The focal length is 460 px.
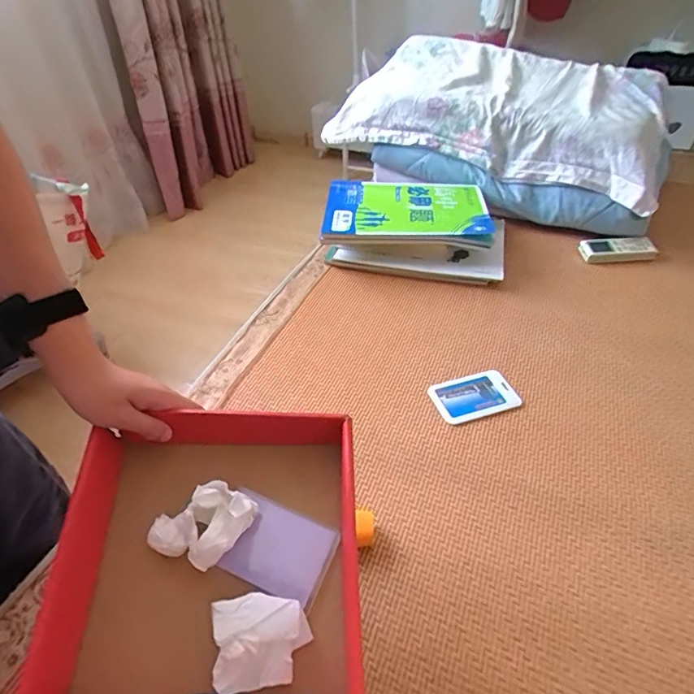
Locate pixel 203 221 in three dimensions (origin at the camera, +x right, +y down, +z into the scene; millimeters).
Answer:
(-656, -574, 2118)

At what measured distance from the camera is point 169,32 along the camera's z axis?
1807mm

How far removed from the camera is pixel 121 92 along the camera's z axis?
171.7 cm

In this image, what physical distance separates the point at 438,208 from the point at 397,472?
1.771 feet

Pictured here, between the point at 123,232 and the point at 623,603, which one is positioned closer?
the point at 623,603

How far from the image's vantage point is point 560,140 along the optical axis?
0.833 m

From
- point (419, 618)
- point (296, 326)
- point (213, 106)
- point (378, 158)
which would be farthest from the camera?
point (213, 106)

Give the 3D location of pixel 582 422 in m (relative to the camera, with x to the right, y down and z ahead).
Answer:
(0.296, 0.095, 0.584)

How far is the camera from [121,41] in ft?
5.367

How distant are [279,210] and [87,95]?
833 mm

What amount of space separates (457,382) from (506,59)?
0.839 m

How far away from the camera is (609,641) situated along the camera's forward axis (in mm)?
412

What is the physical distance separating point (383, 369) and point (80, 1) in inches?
66.75

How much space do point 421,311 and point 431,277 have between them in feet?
0.344

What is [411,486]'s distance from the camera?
52.7 centimetres

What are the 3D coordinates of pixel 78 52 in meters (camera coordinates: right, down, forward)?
(-0.884, -0.970, 1.525)

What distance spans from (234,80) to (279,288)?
5.940 ft

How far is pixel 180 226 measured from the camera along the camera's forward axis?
2119 mm

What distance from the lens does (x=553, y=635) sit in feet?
1.364

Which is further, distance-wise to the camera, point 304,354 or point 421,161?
point 421,161

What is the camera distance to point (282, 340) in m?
0.701

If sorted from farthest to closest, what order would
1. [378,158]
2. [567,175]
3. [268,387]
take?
[378,158], [567,175], [268,387]

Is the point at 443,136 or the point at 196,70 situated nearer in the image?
the point at 443,136
